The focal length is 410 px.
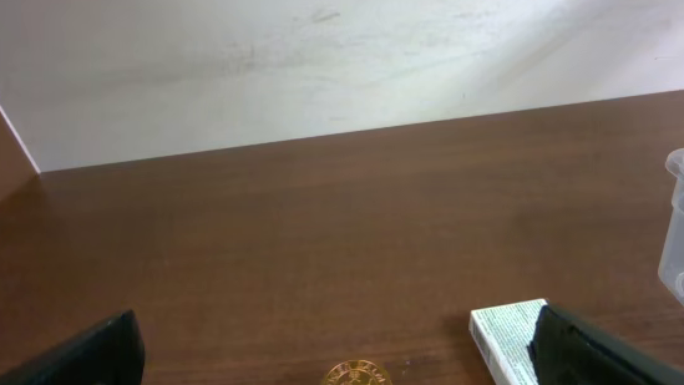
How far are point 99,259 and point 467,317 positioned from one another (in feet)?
1.239

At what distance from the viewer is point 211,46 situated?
1.831 ft

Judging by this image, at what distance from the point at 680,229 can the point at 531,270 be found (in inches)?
4.01

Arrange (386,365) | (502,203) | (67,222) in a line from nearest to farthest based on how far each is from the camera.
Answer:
(386,365) < (502,203) < (67,222)

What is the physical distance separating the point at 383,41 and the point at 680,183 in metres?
0.391

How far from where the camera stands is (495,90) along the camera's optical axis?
22.86 inches

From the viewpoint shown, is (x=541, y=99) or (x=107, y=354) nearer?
(x=107, y=354)

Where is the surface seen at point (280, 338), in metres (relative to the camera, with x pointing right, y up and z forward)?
(-0.046, -0.110, 0.306)

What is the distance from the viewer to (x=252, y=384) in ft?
0.908

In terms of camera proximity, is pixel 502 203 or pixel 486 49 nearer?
pixel 502 203

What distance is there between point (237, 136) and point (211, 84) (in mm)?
87

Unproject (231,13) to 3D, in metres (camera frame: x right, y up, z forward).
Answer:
(-0.148, 0.240, 0.535)

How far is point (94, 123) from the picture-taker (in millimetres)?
624

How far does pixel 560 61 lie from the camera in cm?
55.7

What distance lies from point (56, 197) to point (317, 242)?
0.427 meters

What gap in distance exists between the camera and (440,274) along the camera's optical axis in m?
0.339

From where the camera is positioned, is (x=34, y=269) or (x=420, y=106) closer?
(x=34, y=269)

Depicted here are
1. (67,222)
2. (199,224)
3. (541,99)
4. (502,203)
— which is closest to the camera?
(502,203)

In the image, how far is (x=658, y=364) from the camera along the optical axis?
6.7 centimetres

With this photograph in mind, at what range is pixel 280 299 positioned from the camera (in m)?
0.341

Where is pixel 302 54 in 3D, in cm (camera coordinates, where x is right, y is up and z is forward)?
(-5.6, 19.3, 56.1)

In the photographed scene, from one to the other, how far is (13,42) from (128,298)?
1.482ft

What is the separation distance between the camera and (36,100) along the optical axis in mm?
605
